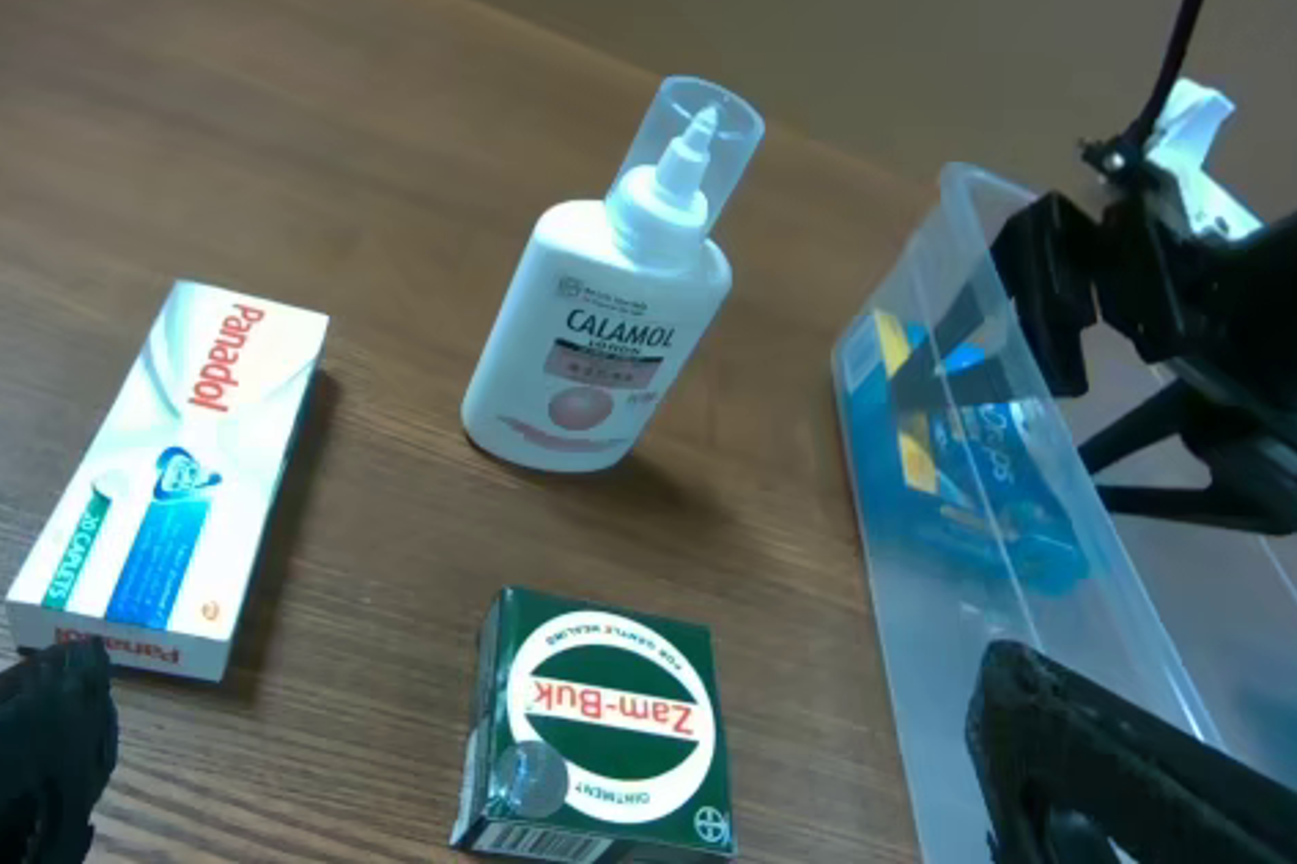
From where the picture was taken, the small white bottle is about 25.4 centimetres away.
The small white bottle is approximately 6.0 centimetres in width.
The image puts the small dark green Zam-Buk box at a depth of 21.9 centimetres.
